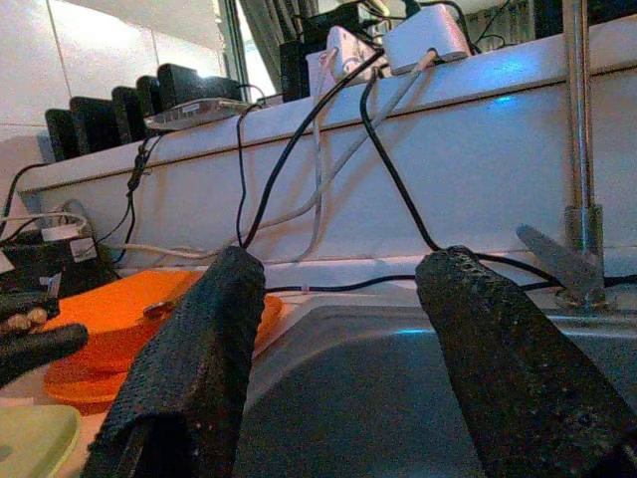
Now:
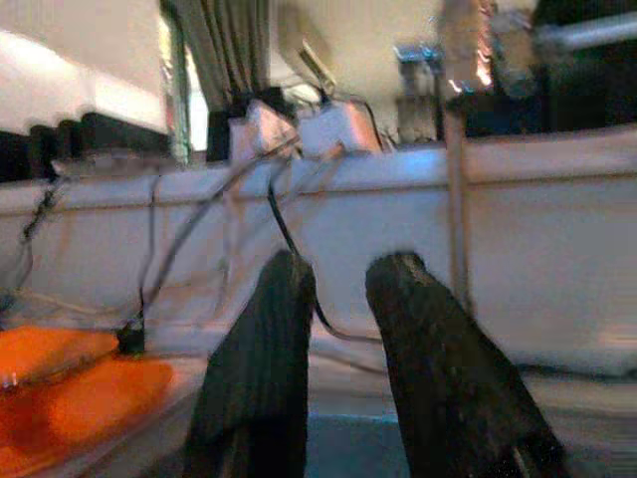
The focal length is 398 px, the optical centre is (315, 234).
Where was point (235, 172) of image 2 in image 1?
[320, 99]
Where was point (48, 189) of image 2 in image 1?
[140, 144]
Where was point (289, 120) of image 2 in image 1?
[364, 39]
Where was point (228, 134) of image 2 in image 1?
[304, 65]
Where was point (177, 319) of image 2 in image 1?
[274, 257]
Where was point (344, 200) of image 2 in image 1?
[438, 116]
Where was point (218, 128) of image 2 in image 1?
[291, 63]
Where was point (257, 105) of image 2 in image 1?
[333, 25]
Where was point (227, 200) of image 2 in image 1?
[314, 130]
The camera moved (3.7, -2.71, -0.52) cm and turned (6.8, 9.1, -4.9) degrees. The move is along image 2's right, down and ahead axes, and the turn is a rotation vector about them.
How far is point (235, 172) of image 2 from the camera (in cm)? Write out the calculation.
Same point in image 1: (320, 99)
Lens distortion: small
Corrected for the turn = (320, 99) rotated by (-6.8, -9.1, 4.9) degrees = (267, 147)
Parallax in x = 267 − 235 = 32 px
Pixels from centre = 267 − 315 = -48 px
Depth = (focal length × move right − pixels from centre × move ahead) / parallax = (398 × 3.7 − (-48) × (-0.52)) / 32 = (1472.6 − 24.96) / 32 = 1447.64 / 32 = 45.2 cm
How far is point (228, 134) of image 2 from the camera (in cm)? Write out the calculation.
Same point in image 1: (304, 65)
Lens distortion: small
Corrected for the turn = (304, 65) rotated by (-6.8, -9.1, 4.9) degrees = (254, 113)
Parallax in x = 254 − 228 = 26 px
Pixels from centre = 254 − 315 = -61 px
Depth = (focal length × move right − pixels from centre × move ahead) / parallax = (398 × 3.7 − (-61) × (-0.52)) / 26 = (1472.6 − 31.72) / 26 = 1440.88 / 26 = 55.4 cm
